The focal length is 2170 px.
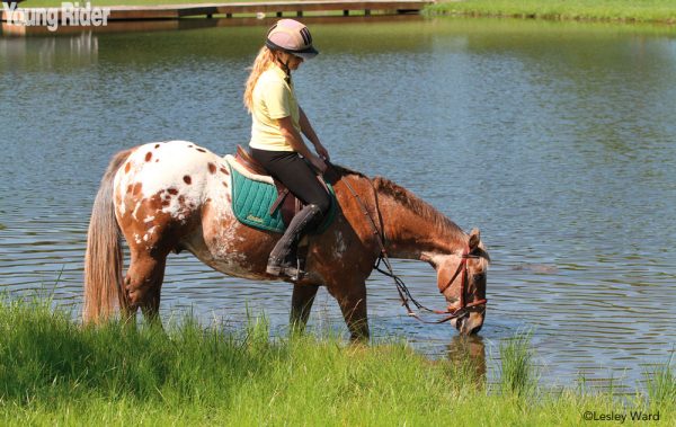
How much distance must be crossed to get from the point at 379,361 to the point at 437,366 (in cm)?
87

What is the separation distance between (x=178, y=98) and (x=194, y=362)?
36373 mm

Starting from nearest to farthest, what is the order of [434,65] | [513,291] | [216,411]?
[216,411], [513,291], [434,65]

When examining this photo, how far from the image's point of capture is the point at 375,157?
35.1 metres

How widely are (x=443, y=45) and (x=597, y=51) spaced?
8.14m

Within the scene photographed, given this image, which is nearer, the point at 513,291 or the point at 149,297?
the point at 149,297

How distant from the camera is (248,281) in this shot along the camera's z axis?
2098cm

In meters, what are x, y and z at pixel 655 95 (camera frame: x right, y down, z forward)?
(7.18, -2.68, 49.11)

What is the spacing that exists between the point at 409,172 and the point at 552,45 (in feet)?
127

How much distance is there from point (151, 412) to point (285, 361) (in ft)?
6.89

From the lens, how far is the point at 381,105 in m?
47.3

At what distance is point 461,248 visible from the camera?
655 inches

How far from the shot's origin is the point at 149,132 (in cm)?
3989

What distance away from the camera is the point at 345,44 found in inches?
2956

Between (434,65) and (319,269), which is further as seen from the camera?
(434,65)

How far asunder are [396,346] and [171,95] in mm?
36130

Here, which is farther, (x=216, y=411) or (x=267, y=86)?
(x=267, y=86)

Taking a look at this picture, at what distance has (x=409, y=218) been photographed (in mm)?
16437

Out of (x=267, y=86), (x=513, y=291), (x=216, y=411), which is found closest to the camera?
(x=216, y=411)

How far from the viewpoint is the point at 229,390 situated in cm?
1243

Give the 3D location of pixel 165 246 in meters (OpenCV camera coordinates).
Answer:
(-1.23, 0.23, 15.42)

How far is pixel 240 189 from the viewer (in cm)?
1542

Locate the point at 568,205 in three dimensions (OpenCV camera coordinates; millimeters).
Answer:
(3015, -103, 28372)
